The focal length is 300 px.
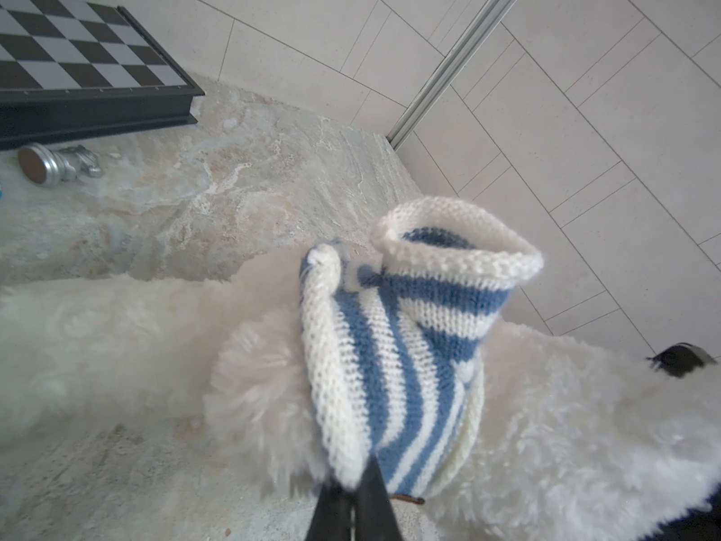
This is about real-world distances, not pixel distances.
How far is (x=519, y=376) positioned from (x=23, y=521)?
0.830 feet

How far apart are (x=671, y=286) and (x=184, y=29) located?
85.5cm

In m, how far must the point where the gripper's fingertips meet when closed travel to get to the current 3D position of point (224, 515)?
0.167

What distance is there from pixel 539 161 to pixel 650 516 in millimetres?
665

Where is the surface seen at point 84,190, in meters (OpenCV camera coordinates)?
(-0.234, -0.063, 0.253)

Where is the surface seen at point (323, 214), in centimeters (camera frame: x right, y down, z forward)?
(-5.5, -7.4, 44.6)

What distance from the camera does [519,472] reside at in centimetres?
11.1

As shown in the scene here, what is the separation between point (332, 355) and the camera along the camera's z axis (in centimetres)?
7.2

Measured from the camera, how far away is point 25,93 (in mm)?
228

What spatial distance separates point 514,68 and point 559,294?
1.470ft

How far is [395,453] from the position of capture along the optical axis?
0.266 feet

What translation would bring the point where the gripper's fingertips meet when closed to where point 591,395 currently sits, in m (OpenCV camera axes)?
(0.093, -0.011, 0.026)

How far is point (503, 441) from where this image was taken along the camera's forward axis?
4.54 inches

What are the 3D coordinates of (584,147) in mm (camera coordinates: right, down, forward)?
(423, -215, 598)

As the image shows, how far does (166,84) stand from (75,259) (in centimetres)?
20.8

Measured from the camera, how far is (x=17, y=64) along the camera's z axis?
23.7cm

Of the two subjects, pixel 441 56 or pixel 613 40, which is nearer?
pixel 613 40

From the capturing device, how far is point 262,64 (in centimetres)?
51.2

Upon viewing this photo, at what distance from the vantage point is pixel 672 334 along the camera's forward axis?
0.542 meters

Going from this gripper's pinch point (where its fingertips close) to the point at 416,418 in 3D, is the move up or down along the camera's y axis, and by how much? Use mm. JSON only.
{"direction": "up", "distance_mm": 19}

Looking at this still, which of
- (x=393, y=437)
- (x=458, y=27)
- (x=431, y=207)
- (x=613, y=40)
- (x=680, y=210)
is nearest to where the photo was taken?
(x=393, y=437)

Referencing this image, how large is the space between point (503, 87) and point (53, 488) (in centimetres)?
84.6

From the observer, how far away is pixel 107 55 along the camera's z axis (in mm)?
301

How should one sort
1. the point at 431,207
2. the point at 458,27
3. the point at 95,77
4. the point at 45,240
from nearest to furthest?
1. the point at 431,207
2. the point at 45,240
3. the point at 95,77
4. the point at 458,27

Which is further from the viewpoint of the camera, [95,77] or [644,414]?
[95,77]

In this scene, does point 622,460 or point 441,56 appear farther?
point 441,56

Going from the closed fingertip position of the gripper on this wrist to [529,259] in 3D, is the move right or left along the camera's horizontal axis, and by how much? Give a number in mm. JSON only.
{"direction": "right", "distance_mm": 49}
